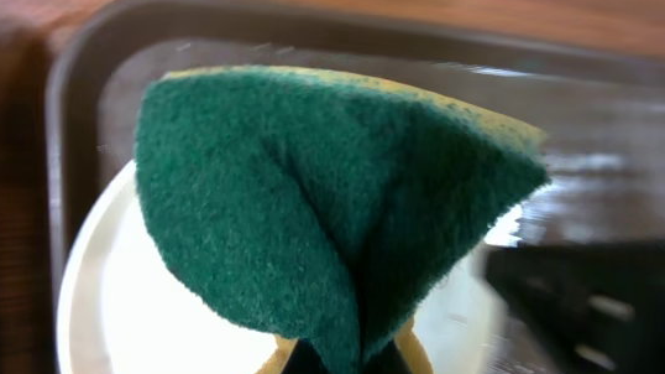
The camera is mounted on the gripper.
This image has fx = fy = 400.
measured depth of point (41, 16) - 157 millimetres
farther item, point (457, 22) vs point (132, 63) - point (457, 22)
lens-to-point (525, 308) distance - 171 millimetres
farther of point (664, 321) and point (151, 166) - point (664, 321)
